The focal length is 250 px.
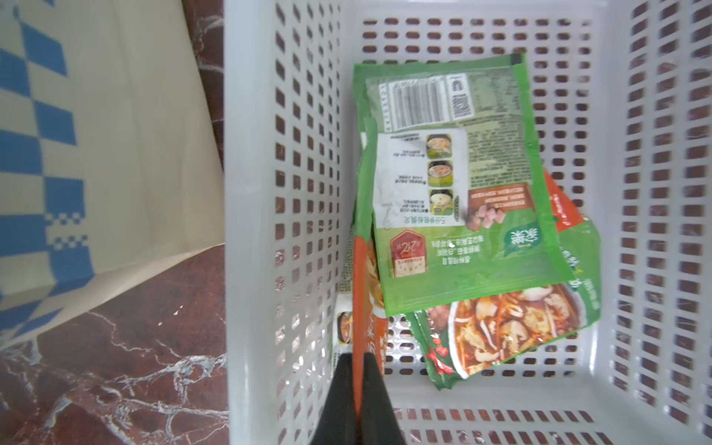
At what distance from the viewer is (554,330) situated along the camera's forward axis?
184 millimetres

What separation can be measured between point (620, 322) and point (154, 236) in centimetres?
30.4

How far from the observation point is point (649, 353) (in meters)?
0.165

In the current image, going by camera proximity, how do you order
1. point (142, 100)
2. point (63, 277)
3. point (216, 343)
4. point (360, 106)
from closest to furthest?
point (63, 277)
point (142, 100)
point (360, 106)
point (216, 343)

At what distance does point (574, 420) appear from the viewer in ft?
0.549

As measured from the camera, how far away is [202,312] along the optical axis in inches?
7.88

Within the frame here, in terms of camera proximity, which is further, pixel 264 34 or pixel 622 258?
pixel 622 258

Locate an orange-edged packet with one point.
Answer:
(359, 293)

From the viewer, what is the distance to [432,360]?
0.588ft

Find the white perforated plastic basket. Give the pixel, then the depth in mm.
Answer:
(293, 193), 114 mm

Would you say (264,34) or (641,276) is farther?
(641,276)

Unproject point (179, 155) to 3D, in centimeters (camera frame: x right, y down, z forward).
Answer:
(-10.5, -3.7, 14.8)

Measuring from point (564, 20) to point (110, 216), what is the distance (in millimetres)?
301

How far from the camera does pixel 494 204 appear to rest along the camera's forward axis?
168 millimetres

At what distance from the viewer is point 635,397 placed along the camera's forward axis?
17.0 centimetres

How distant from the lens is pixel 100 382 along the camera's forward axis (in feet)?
0.666

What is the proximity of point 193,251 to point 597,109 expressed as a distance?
0.973 feet

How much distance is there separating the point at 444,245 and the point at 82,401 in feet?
1.021

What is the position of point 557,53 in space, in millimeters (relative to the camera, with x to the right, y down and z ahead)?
(153, -118, 188)
